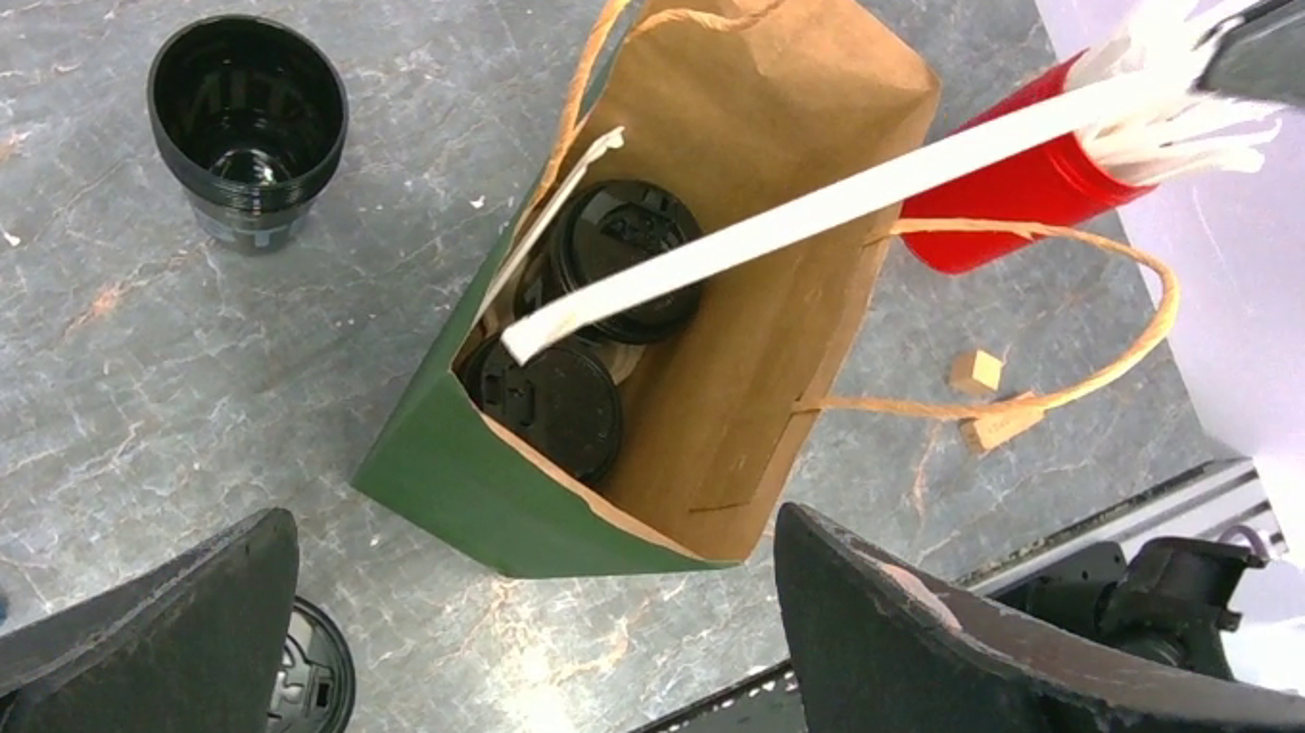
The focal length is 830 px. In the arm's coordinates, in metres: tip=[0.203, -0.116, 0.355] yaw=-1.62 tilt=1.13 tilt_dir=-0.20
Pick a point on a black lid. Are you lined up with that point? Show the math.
Black lid: at (311, 693)
Going straight down, the gripper lands at: (348, 588)
Offset right in the image ≈ -0.020 m
Offset up in the image ≈ -0.052 m
Image right, in the arm's axes = (cos(yaw), sin(yaw)) = (cos(-1.62), sin(-1.62)) = (-0.049, -0.999)
Image up, in the arm's axes = (-sin(yaw), cos(yaw)) = (0.999, -0.049)
Move = offset right · image right + offset up · image up = -0.020 · (-0.049, -0.999) + (-0.052) · (0.999, -0.049) = (-0.051, 0.023) m
Target = tip + move = (0.203, -0.116) + (-0.051, 0.023) = (0.152, -0.093) m
Length of the move = √((-0.051)² + 0.023²) = 0.056 m
Lined up (within 0.02 m)? 0.056 ≥ 0.02, so no
